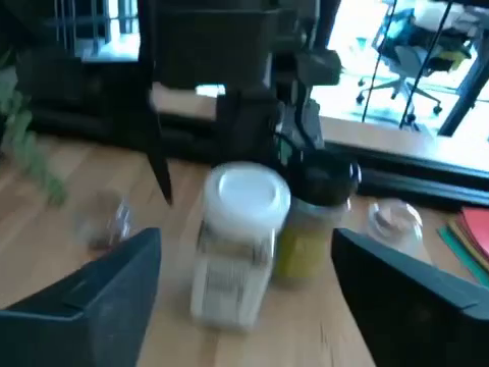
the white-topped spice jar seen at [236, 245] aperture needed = 41 mm
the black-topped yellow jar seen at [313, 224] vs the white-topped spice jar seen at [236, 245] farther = The black-topped yellow jar
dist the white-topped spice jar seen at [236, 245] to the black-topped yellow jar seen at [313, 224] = 63 mm
